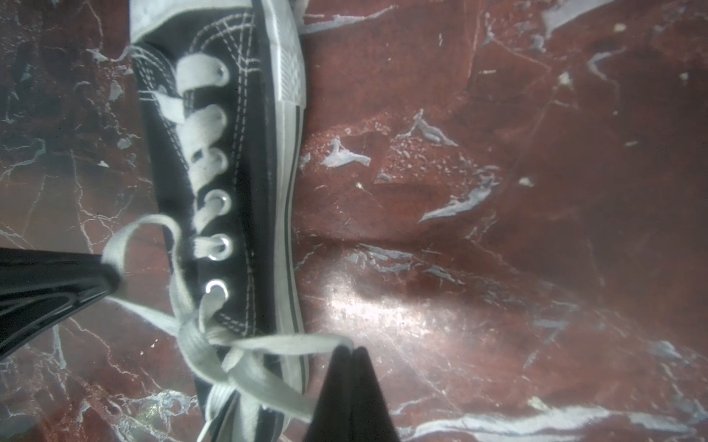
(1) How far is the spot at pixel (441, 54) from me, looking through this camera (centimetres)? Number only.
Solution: 11.3
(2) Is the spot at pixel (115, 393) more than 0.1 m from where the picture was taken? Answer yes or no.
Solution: yes
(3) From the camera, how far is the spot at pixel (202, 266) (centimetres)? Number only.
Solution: 10.0
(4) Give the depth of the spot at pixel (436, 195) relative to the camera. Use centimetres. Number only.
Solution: 12.1
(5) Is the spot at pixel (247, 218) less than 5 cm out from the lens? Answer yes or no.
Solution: no
